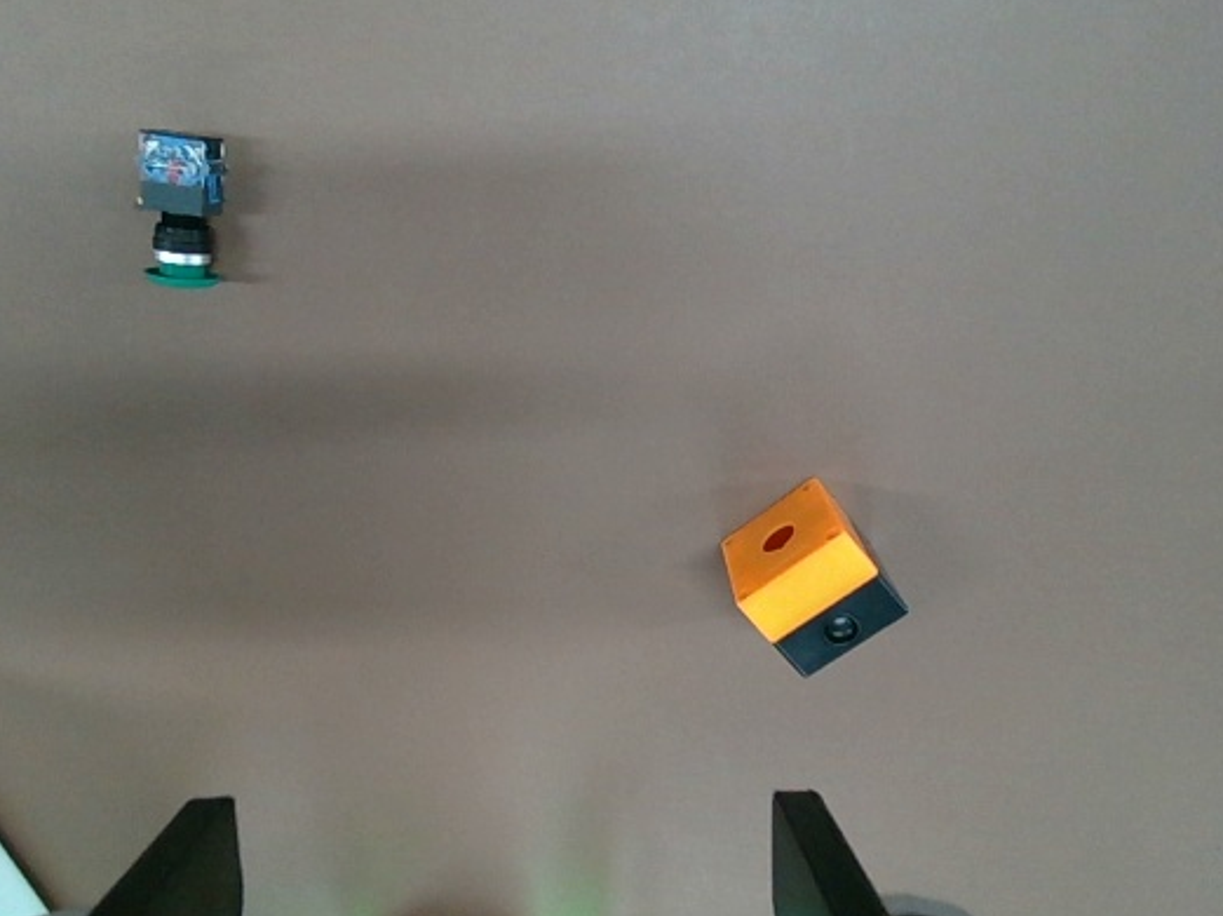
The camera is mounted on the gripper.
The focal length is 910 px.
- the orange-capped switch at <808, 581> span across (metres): 0.07
